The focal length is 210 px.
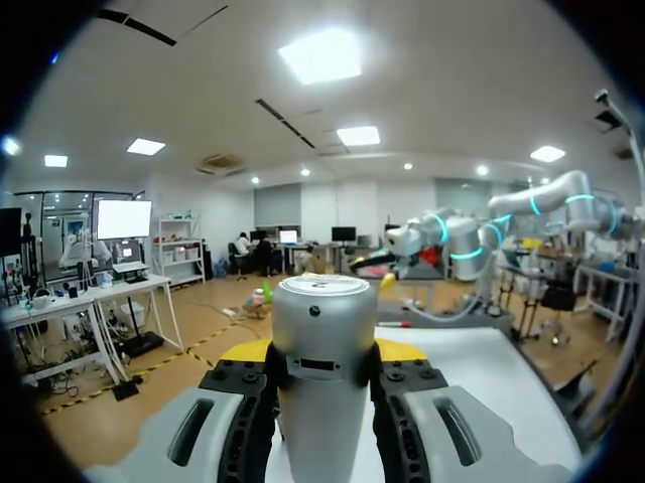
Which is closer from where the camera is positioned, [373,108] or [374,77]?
[374,77]

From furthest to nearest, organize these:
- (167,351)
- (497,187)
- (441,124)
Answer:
(497,187)
(441,124)
(167,351)

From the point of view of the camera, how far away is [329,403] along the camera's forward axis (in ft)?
0.26

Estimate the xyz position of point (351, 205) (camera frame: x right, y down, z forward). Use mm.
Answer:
(568, -1036, 5040)

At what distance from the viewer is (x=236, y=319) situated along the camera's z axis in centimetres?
250.2

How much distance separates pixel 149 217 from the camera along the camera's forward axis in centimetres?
154.6

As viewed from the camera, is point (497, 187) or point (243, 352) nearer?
point (243, 352)

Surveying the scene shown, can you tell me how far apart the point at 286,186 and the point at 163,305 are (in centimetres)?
408.9

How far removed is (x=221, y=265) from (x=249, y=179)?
226.8cm

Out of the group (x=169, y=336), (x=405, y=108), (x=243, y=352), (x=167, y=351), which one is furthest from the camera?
(x=405, y=108)

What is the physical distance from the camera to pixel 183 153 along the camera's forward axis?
9.538 feet

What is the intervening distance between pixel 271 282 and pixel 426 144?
4.13m

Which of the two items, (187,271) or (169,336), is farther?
(187,271)

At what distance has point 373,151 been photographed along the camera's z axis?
12.034 feet

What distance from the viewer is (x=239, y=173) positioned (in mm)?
4511

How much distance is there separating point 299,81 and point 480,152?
3.39m

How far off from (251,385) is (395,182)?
17.227ft

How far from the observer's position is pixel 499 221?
1.939 ft

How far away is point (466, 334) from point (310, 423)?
28.00 inches

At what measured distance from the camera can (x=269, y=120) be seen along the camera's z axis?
241.8cm

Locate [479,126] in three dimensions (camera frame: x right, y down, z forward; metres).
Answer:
(2.178, -1.766, 2.105)

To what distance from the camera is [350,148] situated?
3567 mm

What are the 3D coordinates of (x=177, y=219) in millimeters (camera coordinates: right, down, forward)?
(-3182, -620, 3712)
